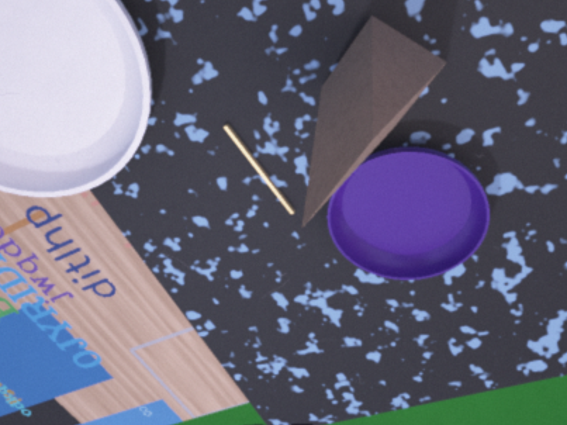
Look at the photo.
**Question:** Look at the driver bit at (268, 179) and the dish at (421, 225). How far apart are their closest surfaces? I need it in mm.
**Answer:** 21

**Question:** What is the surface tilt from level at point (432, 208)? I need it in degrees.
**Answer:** 0

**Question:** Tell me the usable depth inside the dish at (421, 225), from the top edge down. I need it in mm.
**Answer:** 12

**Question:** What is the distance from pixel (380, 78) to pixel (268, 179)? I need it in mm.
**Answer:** 114

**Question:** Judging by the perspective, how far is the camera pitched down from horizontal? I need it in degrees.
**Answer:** 53

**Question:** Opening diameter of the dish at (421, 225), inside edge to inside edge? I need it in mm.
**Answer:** 75

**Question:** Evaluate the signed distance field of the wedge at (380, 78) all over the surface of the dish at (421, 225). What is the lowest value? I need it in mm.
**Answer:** 7

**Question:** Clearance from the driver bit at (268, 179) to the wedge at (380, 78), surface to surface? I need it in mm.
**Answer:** 49

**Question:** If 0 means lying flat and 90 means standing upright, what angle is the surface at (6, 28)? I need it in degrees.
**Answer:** 0

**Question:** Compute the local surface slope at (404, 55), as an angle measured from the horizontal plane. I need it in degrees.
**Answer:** 90

